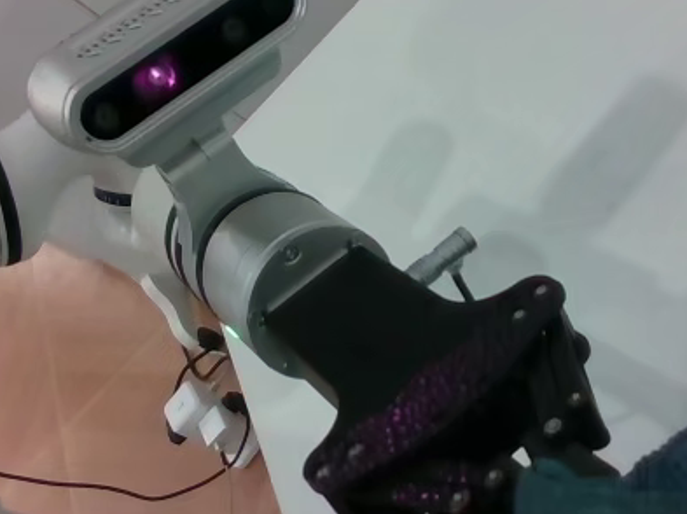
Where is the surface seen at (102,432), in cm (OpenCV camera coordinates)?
(-48.1, 35.2, 213.9)

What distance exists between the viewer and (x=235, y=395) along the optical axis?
1.783 meters

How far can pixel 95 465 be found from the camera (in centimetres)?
210.0

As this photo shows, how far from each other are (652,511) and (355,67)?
1.903ft

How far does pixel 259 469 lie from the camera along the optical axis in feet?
5.798

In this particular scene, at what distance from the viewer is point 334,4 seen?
146.5 cm

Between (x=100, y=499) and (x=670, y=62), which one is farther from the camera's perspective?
(x=100, y=499)

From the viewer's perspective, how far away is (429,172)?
64.0 centimetres

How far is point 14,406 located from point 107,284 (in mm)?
348

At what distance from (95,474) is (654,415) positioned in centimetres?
177.6

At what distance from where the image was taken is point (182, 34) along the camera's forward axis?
33.8 cm

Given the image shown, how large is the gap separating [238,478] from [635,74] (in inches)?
53.60

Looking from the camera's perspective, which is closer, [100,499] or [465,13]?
[465,13]

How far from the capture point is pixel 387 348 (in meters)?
0.311

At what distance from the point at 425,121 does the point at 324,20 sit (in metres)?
0.864

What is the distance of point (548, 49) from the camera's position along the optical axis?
621 millimetres

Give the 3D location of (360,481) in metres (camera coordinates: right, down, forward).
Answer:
(0.005, 0.060, 0.279)

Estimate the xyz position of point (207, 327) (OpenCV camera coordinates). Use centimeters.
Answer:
(-24.6, 12.9, 192.4)

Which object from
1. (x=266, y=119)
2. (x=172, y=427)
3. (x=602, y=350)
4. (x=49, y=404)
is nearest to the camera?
(x=602, y=350)

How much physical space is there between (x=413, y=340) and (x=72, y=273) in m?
2.337

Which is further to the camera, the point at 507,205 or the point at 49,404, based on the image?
the point at 49,404

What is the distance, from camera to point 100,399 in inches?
86.78

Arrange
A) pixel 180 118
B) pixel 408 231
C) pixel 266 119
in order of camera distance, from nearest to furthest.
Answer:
pixel 180 118 < pixel 408 231 < pixel 266 119
